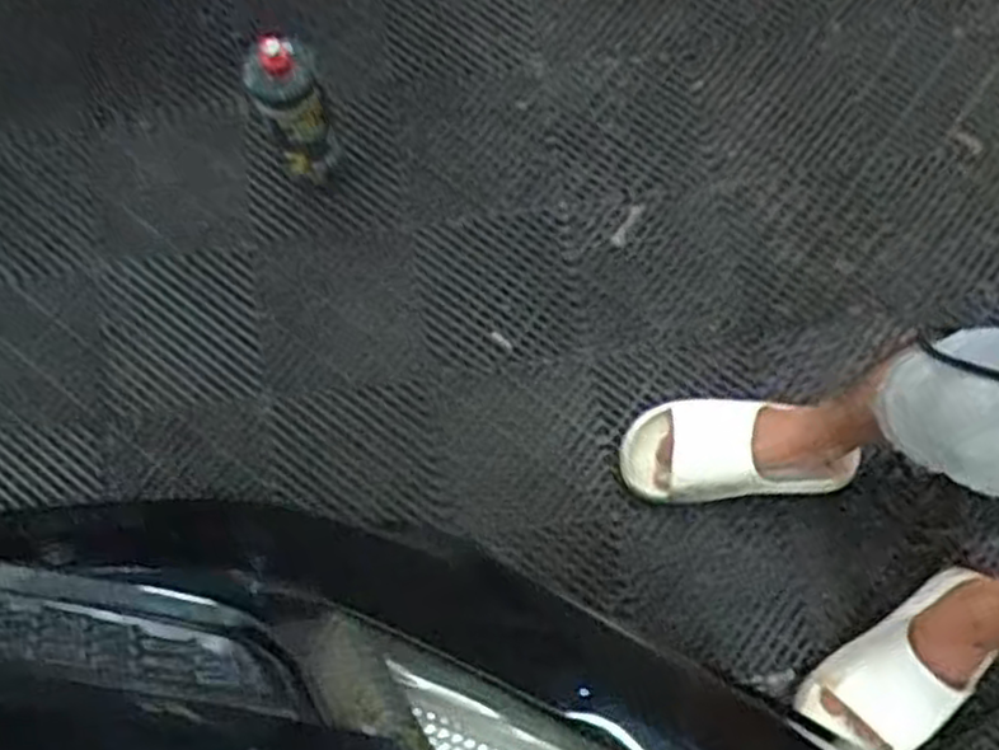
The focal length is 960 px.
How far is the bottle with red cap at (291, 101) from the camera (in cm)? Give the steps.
Edge pixels: (266, 34), (315, 185)
Actual size ≈ 17.2 cm
Apparent size = √((315 − 266)² + (185 − 34)²) = 159 px
Distance = focal length × actual size ÷ apparent size = 960 × 17.2 ÷ 159 = 103.8 cm
